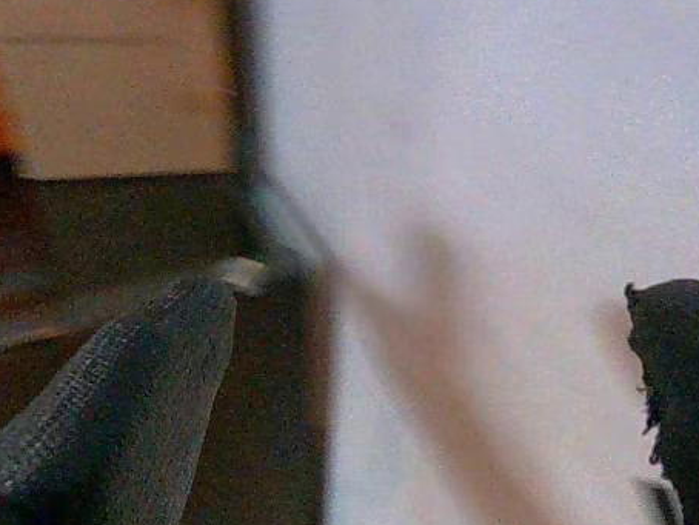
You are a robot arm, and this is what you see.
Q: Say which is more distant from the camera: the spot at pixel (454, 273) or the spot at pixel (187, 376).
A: The spot at pixel (454, 273) is the farther one.
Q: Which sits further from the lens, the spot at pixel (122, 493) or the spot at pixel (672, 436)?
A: Probably the spot at pixel (672, 436).
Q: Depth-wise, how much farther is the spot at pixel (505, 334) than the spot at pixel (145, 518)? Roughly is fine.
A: Roughly 241 mm.
